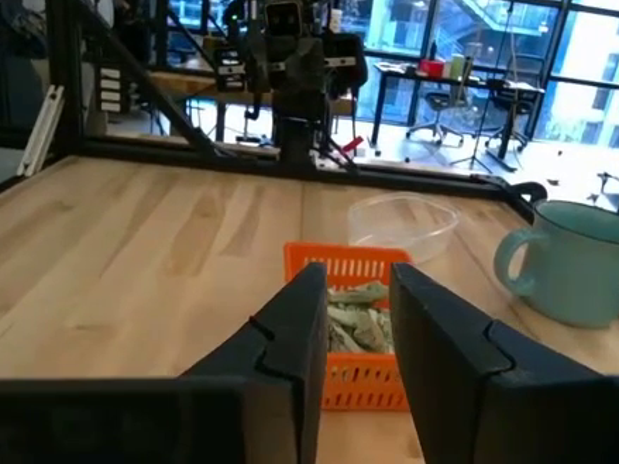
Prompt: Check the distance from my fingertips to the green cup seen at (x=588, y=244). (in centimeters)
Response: I estimate 37.5 centimeters.

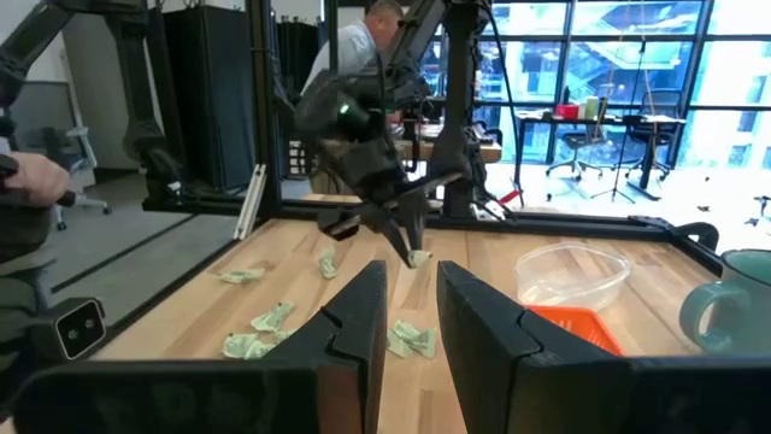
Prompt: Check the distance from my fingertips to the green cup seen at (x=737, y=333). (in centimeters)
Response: I estimate 40.7 centimeters.

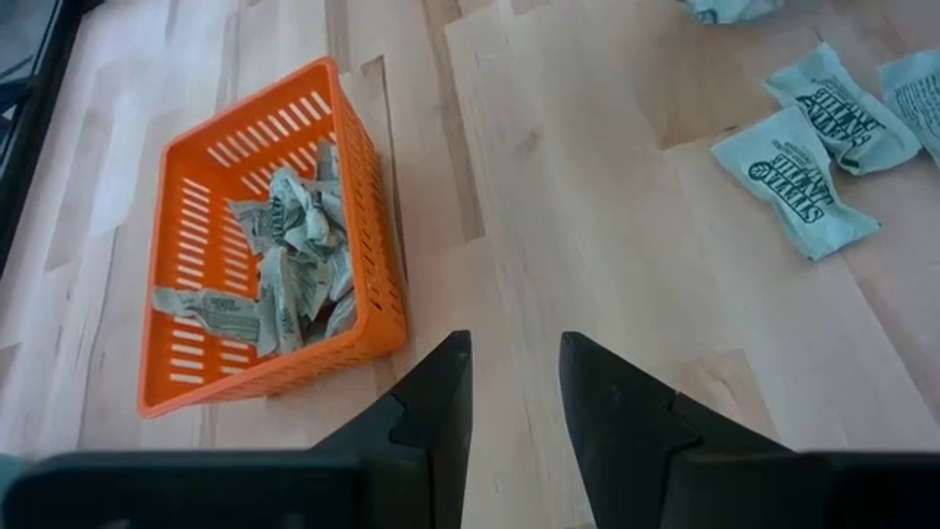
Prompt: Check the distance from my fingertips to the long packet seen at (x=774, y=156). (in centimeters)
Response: I estimate 14.9 centimeters.

